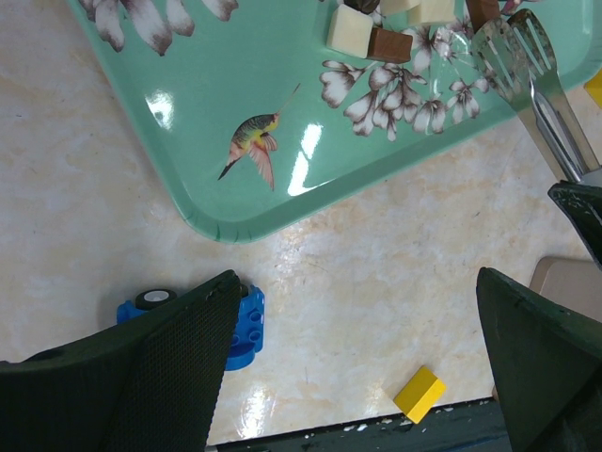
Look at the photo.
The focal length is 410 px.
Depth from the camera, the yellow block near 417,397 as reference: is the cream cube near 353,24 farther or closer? closer
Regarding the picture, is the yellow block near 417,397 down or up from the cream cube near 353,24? down
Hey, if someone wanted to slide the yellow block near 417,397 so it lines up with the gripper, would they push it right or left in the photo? left
